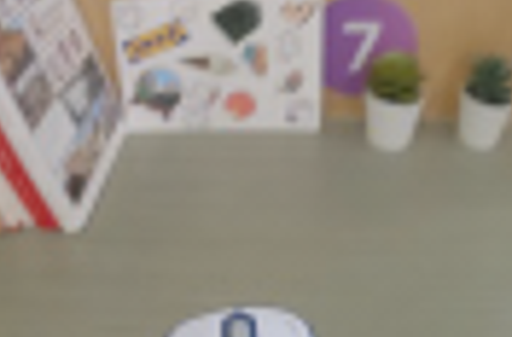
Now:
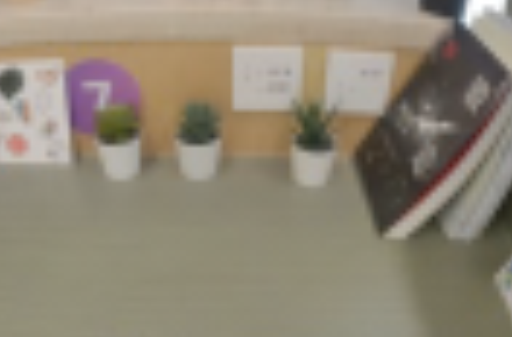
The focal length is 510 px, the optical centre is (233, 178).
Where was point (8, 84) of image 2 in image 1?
[236, 22]
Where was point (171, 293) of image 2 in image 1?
out of view
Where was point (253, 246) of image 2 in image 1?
out of view
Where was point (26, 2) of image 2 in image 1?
out of view
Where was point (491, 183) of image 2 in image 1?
out of view
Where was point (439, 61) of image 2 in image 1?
out of view
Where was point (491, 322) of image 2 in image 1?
out of view
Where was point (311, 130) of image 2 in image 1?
out of view
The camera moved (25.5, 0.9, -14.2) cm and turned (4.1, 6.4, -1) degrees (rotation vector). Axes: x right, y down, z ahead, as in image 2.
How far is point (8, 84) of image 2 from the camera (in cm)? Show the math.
Match in image 1: (236, 22)
Lens distortion: too large to triangulate
Estimated depth ≈ 63.6 cm
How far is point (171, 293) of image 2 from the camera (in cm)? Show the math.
Match in image 1: out of view, so can't triangulate
Estimated depth ≈ 50.8 cm
